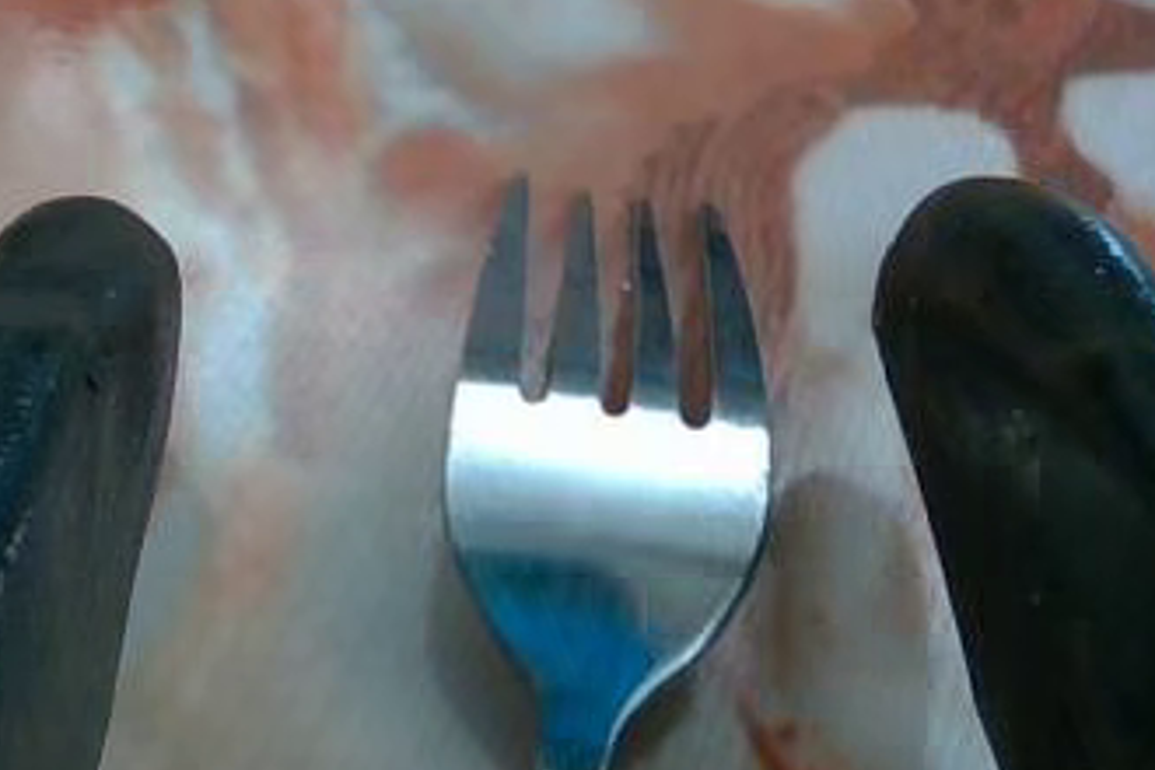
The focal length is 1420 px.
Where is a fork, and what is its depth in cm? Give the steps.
Position in the image: (607, 533)
Edges: (477, 602), (736, 602)
Size in pixels = 736 - 477 = 259 px
Real size ~ 2.0 cm
Depth = focal length * real size / size in pixels = 1420 * 2.0 / 259 = 11.0 cm
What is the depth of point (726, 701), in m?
0.109
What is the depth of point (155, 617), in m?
0.112
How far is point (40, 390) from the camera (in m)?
0.074
